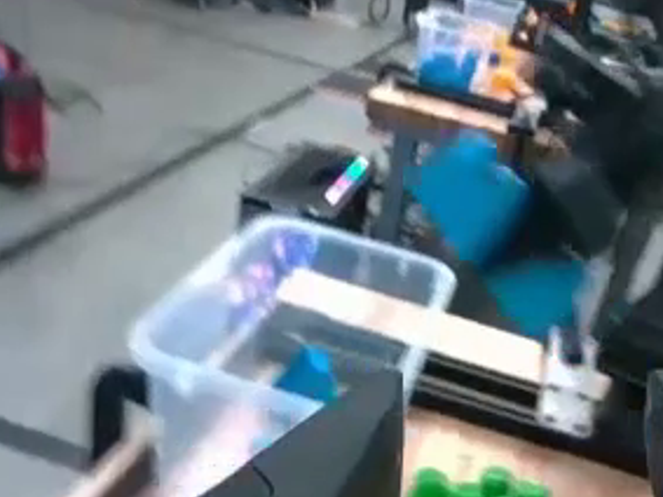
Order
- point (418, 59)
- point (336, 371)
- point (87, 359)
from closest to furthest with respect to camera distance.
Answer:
1. point (336, 371)
2. point (418, 59)
3. point (87, 359)

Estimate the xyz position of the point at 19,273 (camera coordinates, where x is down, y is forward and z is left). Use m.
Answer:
(0.079, 2.520, 0.938)

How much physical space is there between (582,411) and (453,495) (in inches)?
8.21

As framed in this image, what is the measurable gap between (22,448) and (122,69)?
3.145m

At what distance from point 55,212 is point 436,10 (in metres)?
1.615

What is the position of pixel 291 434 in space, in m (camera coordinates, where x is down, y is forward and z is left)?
(0.020, 0.084, 0.004)

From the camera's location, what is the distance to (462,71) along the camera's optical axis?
6.456 ft

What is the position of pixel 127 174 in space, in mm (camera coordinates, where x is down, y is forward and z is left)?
(-300, 3324, 816)

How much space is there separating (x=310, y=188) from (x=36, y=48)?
3.188 m

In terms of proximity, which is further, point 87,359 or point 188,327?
point 87,359

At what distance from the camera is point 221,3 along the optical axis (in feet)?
20.289

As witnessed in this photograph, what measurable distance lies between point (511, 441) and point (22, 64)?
9.197 ft

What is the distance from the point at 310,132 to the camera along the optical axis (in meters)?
4.081

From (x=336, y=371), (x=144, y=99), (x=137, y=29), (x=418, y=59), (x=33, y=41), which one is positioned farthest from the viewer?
(x=137, y=29)

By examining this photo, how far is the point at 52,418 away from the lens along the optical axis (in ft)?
6.357

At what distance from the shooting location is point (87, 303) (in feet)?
7.933

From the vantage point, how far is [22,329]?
226.2cm

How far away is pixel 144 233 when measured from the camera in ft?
9.457

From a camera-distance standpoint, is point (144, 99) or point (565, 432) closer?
point (565, 432)

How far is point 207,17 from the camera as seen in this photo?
19.104ft

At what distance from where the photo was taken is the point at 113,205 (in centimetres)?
306.0

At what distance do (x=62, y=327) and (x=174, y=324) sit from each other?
6.015 ft
